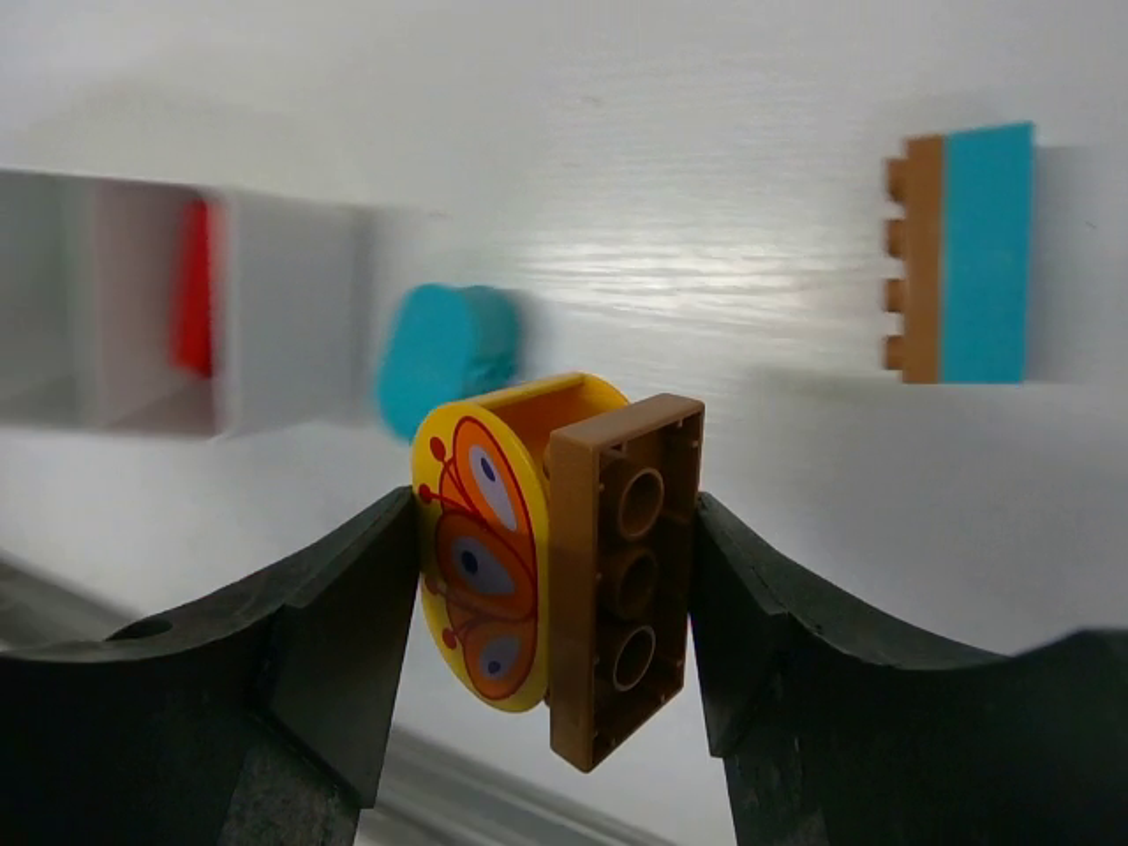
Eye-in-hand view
Compared with the brown lego at <624, 467>, does the teal-topped brick at <989, 163> have more room between it and the photo's bottom edge?
yes

Would cropping away the left half of the photo leave the teal-topped brick at <989, 163> in it?
yes

From the camera's view, which of right or left makes the statement 'the teal-topped brick at <989, 163> lies to the ___ of the brown lego at <624, 467>' untrue?
left

If this scene were split into depth-ordered layers for compositing, would the layer for the teal-topped brick at <989, 163> sit below the layer for the teal lego at <455, 335>?
no

Suppose one were moved onto the camera's line of sight to the other, both keeping their distances. Which of the brown lego at <624, 467> or the teal lego at <455, 335> would be blocked?
the teal lego

